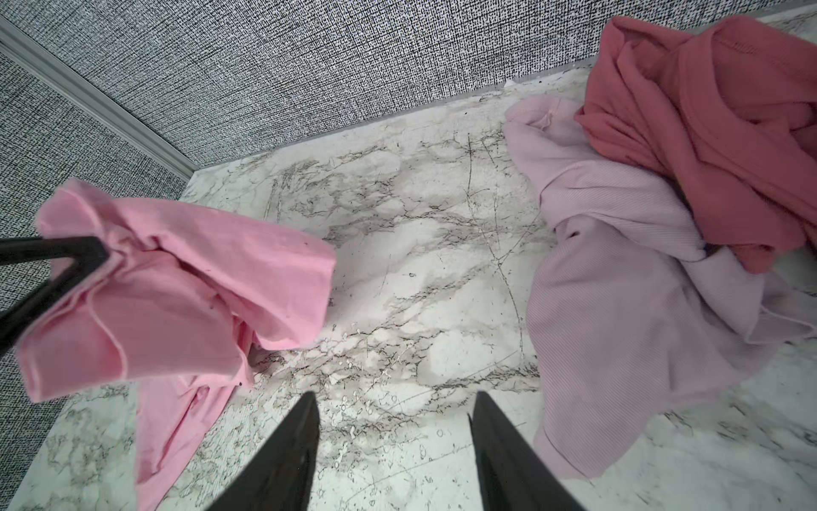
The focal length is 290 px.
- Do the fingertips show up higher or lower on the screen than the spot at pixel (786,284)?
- The fingertips are lower in the frame.
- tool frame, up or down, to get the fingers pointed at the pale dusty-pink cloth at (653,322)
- In the gripper's own frame, pointing straight at the pale dusty-pink cloth at (653,322) requires the gripper to move down.
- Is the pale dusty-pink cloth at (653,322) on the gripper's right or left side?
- Relative to my fingers, the pale dusty-pink cloth at (653,322) is on my right.
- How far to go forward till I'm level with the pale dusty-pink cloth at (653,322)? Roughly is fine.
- The approach-axis offset between the TCP and the pale dusty-pink cloth at (653,322) is 100 millimetres.
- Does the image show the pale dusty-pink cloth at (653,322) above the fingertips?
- Yes.
